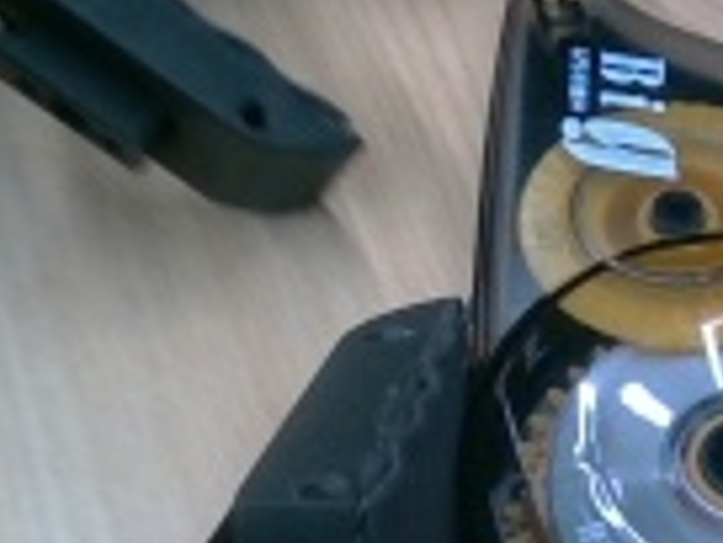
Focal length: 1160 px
Measured from the camera, the spot at pixel 103,540 is 5.4 in away.
The range from the camera to the spot at pixel 385,487 is 2.8 in.
The depth of the spot at pixel 715,199 is 3.7 in.
The depth of the spot at pixel 566,332 is 3.6 in.
The straight-line distance between the spot at pixel 385,487 and the spot at pixel 614,487 is 0.8 in.
